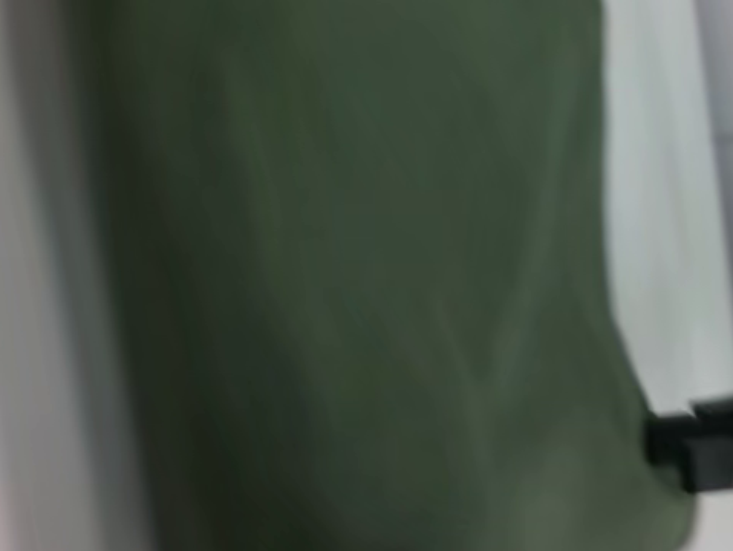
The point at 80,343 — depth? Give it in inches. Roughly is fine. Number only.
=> 7
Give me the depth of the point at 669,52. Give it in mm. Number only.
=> 638
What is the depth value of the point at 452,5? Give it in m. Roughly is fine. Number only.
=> 0.24
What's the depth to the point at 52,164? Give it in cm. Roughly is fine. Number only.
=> 17
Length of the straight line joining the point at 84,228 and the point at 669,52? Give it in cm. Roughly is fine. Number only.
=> 55
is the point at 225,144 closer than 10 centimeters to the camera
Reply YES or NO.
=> NO
